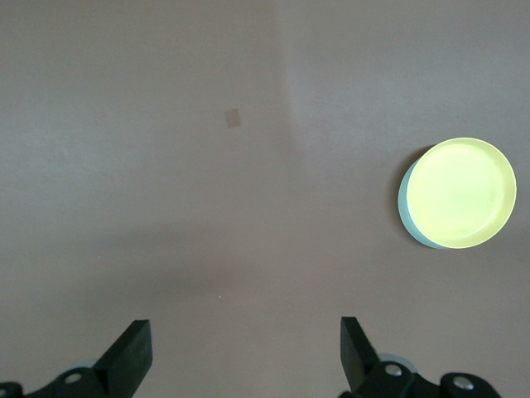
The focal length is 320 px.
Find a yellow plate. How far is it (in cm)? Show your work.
Position in the image: (462, 186)
Endpoints: (409, 210), (513, 175)
Size in the image = √((513 − 409)² + (210 − 175)²) = 110 px
True size ≈ 17.6 cm
Distance from the camera = focal length × true size / size in the image = 320 × 17.6 / 110 = 51.2 cm
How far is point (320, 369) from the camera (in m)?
0.603
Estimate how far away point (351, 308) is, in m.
0.590
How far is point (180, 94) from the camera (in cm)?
54.5
